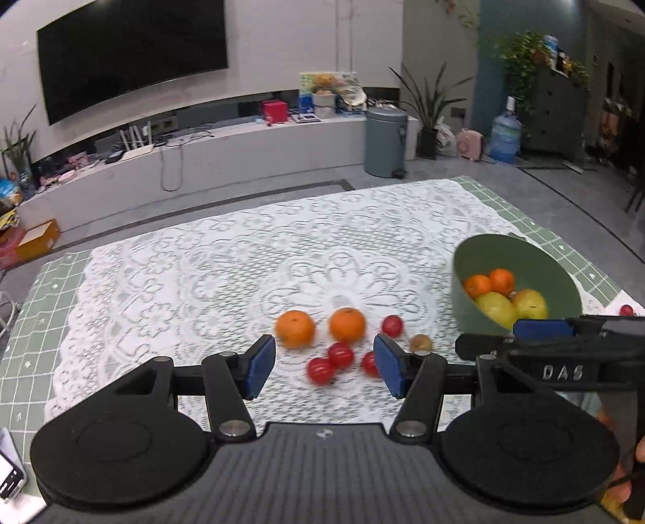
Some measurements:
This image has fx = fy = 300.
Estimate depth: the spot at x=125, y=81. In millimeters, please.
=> The camera is 1191 mm from the spot at x=125, y=81.
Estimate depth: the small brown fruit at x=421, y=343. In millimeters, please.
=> The camera is 329 mm from the small brown fruit at x=421, y=343.
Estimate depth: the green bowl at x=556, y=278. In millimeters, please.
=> The camera is 342 mm from the green bowl at x=556, y=278.
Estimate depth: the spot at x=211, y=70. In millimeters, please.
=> The camera is 1363 mm from the spot at x=211, y=70.
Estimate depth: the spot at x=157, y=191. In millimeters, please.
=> The camera is 1539 mm from the spot at x=157, y=191.
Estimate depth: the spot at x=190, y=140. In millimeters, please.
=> The camera is 1485 mm from the spot at x=190, y=140.
